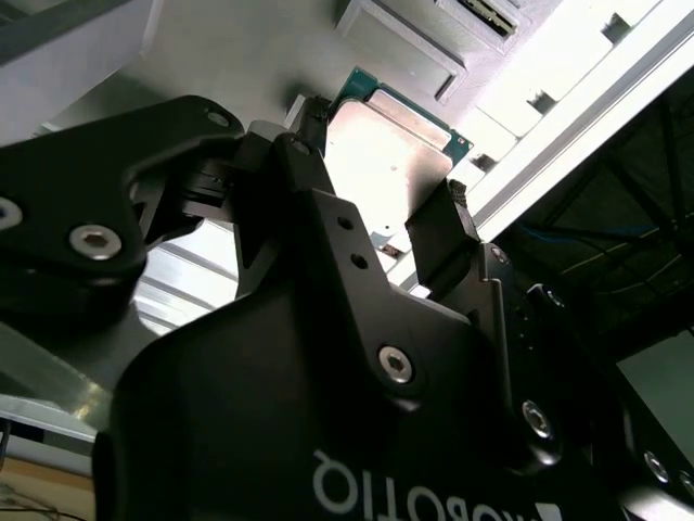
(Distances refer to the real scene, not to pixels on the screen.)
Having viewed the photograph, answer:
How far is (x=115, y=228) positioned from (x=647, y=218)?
1.427m

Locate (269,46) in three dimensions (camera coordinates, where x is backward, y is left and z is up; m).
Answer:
(-0.191, 0.034, 0.095)

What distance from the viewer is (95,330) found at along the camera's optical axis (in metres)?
0.065

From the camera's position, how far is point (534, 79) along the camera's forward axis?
0.204 metres

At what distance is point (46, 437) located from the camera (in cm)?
91.5

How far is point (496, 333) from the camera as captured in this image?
93mm

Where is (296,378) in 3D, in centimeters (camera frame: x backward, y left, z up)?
(-6.8, 0.8, -1.9)

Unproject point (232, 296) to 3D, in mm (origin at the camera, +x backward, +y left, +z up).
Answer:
(-312, 81, -27)

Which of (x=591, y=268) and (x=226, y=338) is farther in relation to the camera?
(x=591, y=268)

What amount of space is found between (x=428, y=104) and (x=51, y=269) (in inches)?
6.93

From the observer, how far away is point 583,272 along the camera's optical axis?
134.9 cm

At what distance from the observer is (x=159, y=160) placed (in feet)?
0.284

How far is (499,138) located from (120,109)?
0.635 ft

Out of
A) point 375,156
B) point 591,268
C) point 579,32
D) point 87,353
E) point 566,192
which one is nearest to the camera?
point 87,353

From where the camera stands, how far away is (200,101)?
108mm

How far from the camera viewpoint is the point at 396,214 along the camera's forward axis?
16.1cm

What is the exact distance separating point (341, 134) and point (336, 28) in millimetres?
65

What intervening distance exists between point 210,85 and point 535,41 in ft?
0.496

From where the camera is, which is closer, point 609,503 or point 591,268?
point 609,503

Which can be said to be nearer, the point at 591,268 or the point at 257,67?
the point at 257,67

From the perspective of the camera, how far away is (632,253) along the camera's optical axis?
1.283 m

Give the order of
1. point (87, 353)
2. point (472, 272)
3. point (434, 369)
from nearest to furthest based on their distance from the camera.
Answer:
point (87, 353) < point (434, 369) < point (472, 272)

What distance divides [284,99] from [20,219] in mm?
164
